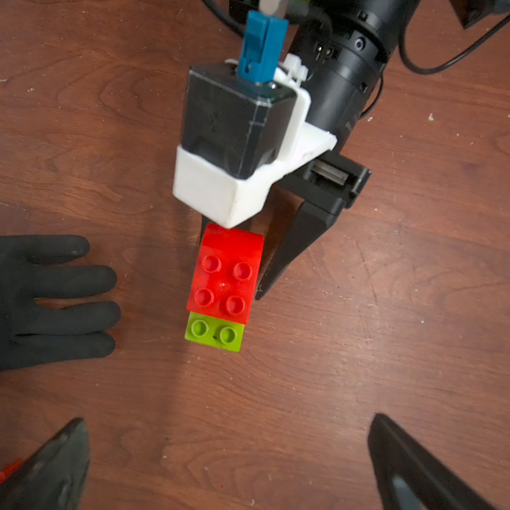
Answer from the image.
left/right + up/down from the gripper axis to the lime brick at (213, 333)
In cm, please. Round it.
Left by 1 cm; down by 3 cm

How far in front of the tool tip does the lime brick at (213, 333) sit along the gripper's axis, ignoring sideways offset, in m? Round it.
0.07 m

